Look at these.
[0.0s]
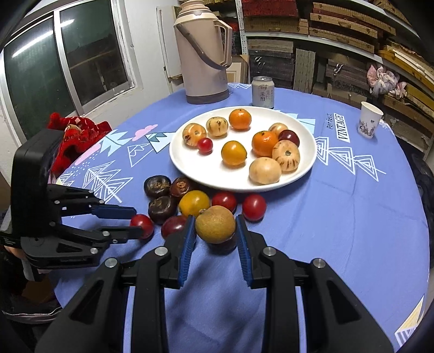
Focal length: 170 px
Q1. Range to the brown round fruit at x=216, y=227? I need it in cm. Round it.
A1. 11

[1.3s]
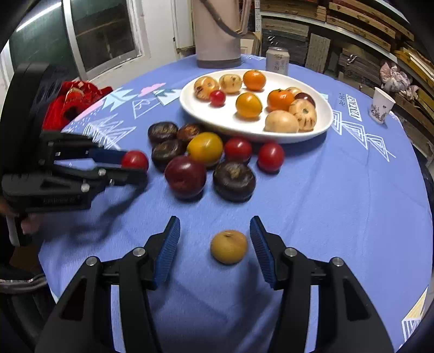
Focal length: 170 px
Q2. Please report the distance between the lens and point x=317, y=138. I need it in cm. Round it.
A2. 22

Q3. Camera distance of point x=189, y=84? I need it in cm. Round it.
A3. 27

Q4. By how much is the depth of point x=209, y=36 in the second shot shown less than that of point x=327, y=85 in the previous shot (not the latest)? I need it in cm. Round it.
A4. 58

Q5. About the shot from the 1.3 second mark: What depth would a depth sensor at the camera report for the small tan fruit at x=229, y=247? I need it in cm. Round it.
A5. 11

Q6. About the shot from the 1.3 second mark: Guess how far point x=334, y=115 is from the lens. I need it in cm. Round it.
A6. 26

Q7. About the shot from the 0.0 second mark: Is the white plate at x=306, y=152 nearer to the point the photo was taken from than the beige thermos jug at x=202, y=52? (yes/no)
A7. Yes.

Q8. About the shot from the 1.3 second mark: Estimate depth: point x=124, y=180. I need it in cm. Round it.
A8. 14

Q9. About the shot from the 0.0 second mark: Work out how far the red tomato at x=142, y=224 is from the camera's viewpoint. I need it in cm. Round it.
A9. 18

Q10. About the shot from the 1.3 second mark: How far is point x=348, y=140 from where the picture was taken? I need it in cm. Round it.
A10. 21

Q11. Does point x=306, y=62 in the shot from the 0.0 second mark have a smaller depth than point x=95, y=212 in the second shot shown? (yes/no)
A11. No.

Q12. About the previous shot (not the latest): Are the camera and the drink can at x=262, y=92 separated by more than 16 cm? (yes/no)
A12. Yes.

